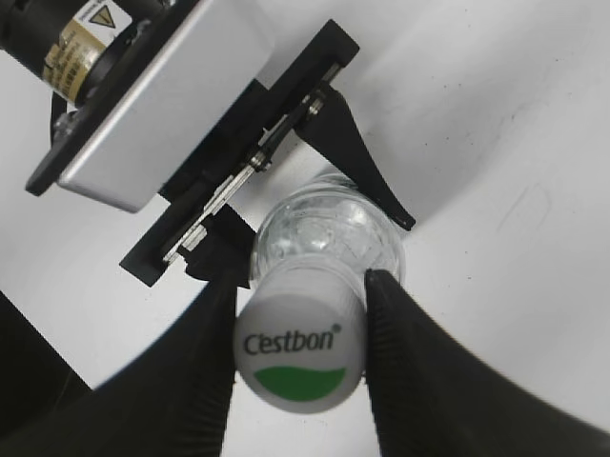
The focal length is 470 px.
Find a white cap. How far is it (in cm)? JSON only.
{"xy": [299, 345], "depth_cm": 10.2}
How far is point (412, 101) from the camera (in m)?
0.265
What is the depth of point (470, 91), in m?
0.259
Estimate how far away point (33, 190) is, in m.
0.129
